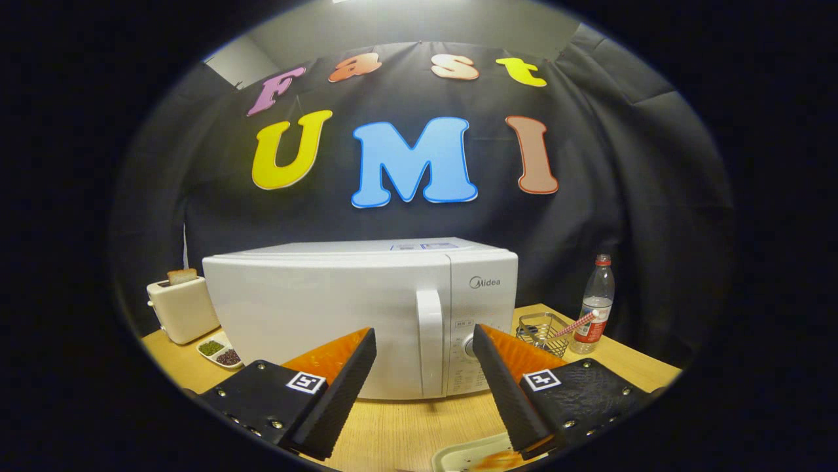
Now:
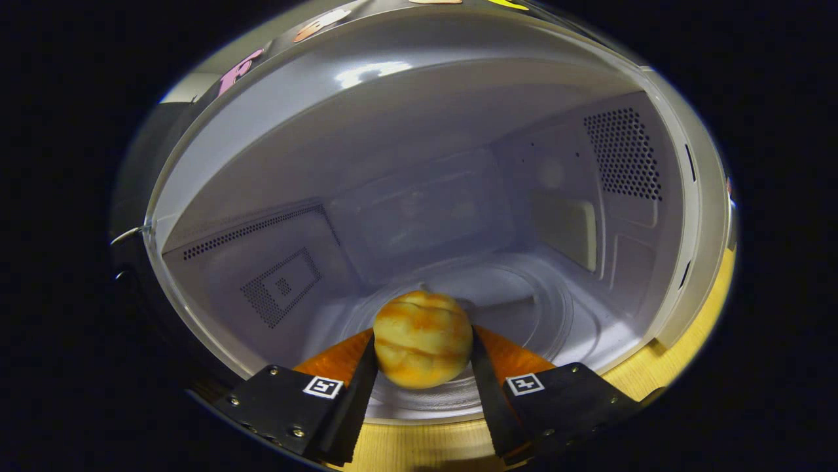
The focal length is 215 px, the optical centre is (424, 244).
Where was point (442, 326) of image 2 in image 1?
moved
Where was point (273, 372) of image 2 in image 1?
on the gripper
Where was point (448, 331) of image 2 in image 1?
moved
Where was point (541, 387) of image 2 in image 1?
on the gripper
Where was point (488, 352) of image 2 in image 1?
on the gripper
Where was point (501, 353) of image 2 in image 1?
on the gripper
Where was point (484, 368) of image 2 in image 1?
on the gripper
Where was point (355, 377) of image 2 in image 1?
on the gripper
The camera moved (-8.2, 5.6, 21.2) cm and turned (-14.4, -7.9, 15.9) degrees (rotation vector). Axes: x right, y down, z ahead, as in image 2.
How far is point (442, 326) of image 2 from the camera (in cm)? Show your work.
Match in image 1: it moved, so can't triangulate
Depth: about 11.2 cm
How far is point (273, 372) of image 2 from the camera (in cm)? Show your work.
Match in image 1: it moves with the camera, so can't triangulate
Depth: about 6.0 cm
